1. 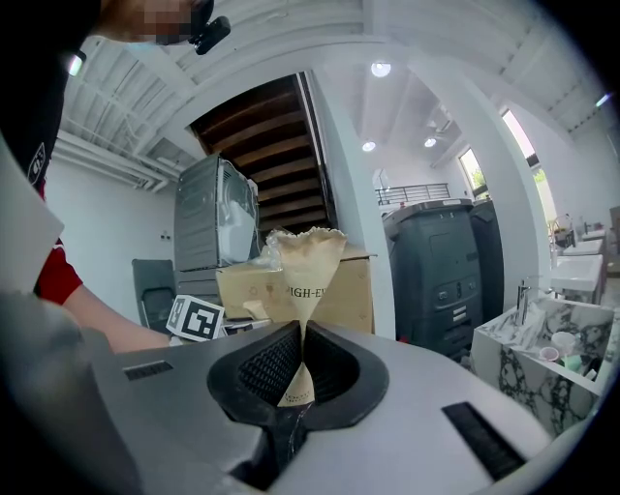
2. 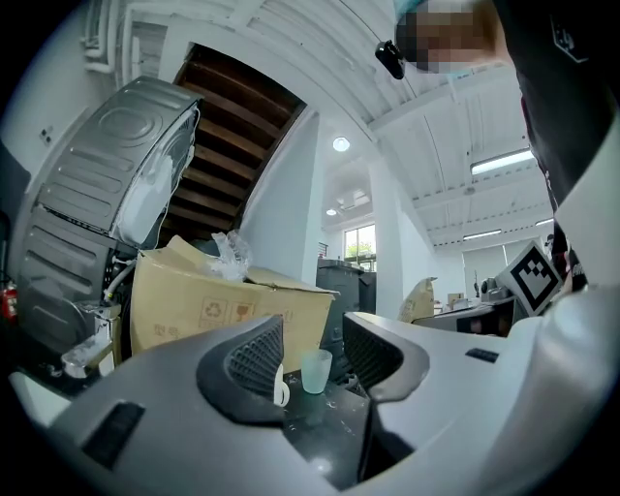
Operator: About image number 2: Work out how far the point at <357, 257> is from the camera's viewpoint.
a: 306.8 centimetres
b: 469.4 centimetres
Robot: b
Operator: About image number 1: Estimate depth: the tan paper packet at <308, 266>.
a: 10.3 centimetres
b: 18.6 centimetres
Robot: a
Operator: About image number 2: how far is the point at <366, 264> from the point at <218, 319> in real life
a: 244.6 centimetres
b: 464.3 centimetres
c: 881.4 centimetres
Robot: b
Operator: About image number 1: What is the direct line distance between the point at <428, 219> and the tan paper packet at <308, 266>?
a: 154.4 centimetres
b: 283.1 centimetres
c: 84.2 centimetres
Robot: c
